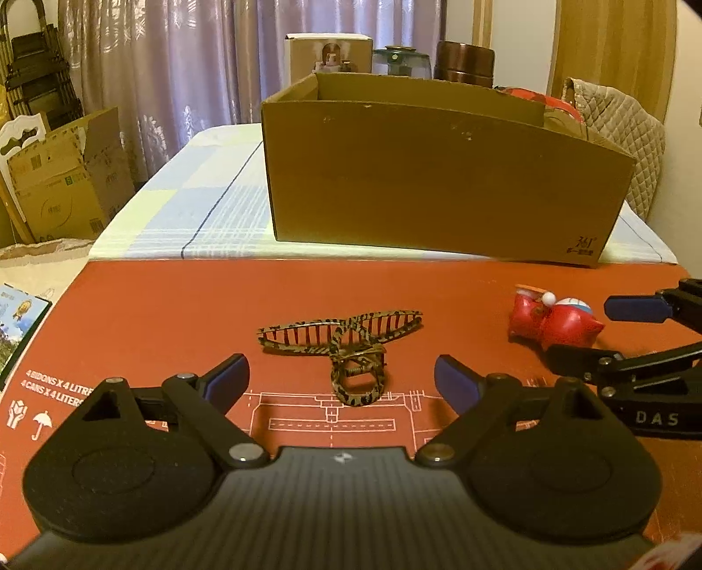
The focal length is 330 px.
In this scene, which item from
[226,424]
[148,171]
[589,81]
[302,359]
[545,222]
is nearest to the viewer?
[226,424]

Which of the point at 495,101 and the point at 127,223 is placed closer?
the point at 127,223

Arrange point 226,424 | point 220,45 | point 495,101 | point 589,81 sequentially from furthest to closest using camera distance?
point 220,45 > point 589,81 > point 495,101 > point 226,424

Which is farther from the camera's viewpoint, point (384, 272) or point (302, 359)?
point (384, 272)

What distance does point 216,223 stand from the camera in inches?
12.50

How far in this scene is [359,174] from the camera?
24.0 cm

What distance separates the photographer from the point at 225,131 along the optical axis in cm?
56.9

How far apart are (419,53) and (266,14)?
99.9 cm

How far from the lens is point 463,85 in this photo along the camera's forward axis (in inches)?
13.82

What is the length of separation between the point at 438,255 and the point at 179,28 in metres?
1.506

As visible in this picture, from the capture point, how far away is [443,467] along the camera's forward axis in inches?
2.20

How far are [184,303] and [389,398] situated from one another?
16.7 centimetres

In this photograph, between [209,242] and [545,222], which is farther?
[209,242]

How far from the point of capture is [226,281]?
9.96 inches

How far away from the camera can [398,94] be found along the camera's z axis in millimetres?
370

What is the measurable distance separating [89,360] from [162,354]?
66 millimetres

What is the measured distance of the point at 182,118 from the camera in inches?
50.35

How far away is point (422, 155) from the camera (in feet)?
0.735

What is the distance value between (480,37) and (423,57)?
56.7 centimetres

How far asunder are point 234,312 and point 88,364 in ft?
0.407

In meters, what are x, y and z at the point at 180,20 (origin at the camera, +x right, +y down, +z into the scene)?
(-0.703, -1.121, 0.950)

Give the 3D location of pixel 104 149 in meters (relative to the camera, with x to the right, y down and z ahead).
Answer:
(-0.772, -0.418, 0.790)

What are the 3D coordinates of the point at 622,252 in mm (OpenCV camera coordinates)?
(346, -32, 293)
